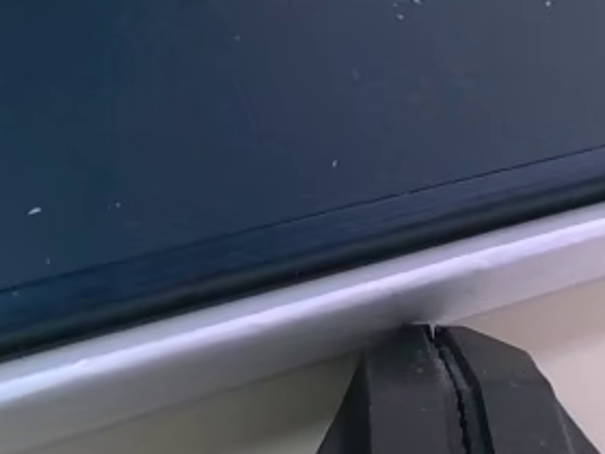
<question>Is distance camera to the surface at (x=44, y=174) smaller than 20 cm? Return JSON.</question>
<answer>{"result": true}</answer>
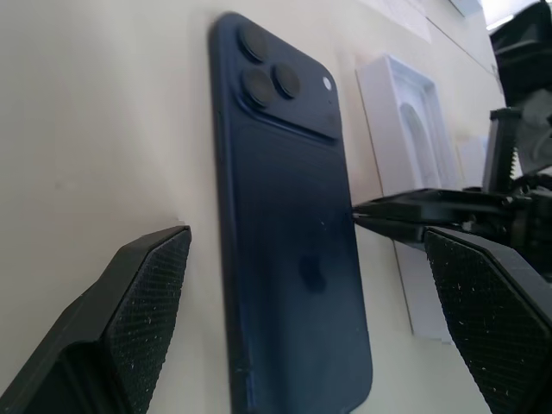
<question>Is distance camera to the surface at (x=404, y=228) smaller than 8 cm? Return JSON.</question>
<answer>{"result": false}</answer>
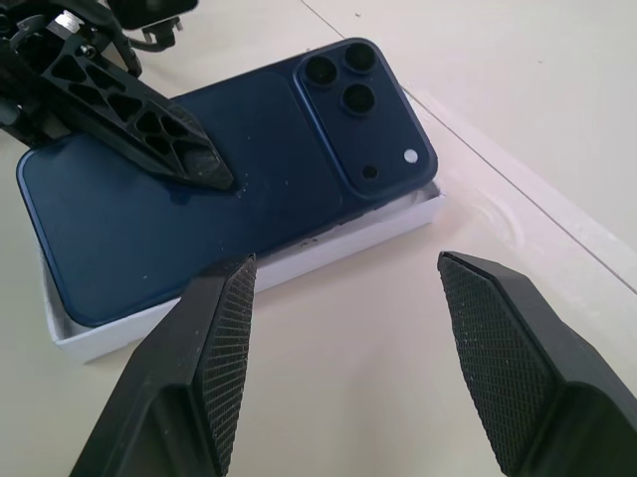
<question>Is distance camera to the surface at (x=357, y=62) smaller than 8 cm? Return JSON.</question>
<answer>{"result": false}</answer>
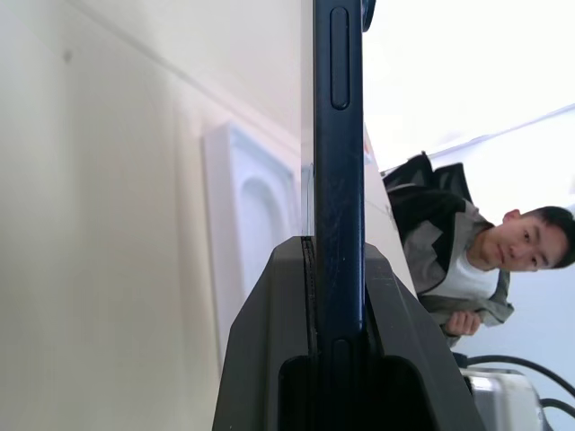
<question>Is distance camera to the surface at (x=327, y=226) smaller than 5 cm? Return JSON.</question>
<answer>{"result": false}</answer>
